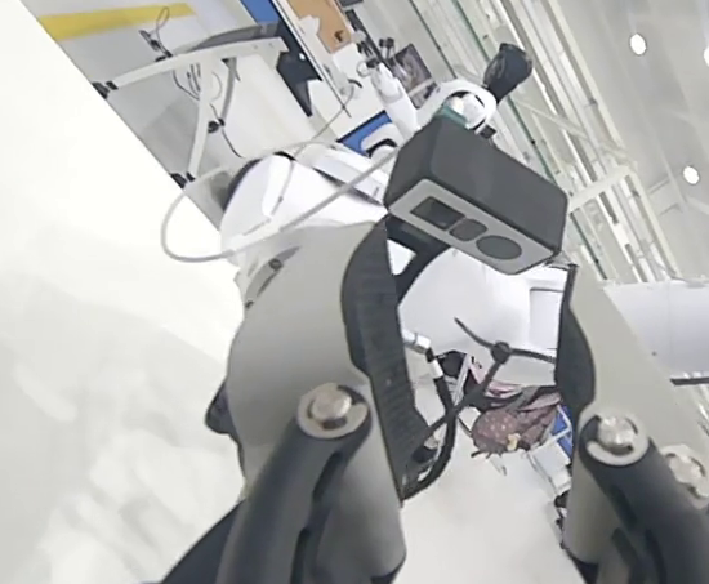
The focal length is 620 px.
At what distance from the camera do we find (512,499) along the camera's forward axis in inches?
162.69

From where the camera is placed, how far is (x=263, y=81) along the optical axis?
11.929 feet

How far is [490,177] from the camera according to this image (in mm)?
224

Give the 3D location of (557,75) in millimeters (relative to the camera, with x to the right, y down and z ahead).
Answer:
(1923, -2090, 5653)

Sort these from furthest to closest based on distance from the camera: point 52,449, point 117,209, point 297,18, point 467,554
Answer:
point 467,554 > point 297,18 > point 117,209 > point 52,449

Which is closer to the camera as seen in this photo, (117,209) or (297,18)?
(117,209)

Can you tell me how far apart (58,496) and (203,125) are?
2.085 meters

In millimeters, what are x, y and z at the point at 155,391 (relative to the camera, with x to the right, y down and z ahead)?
(-138, 70, 467)

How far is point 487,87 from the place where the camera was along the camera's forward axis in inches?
91.32

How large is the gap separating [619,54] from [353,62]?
13.806 feet

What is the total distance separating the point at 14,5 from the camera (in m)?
0.628

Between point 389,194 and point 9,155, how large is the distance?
0.369 m

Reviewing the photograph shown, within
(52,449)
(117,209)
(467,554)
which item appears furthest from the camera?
(467,554)

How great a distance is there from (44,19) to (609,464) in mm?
2686

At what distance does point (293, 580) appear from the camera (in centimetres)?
7.4

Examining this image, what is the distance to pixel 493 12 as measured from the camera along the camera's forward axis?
5512mm

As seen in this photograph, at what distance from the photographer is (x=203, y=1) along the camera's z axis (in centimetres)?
467.1

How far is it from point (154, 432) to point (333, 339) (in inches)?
14.61

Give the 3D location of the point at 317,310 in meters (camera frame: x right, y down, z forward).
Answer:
(-0.006, 0.003, 0.105)

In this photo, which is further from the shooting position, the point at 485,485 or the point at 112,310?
the point at 485,485

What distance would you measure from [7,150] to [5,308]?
15.4cm

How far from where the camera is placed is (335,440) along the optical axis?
87 mm

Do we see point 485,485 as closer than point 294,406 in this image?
No
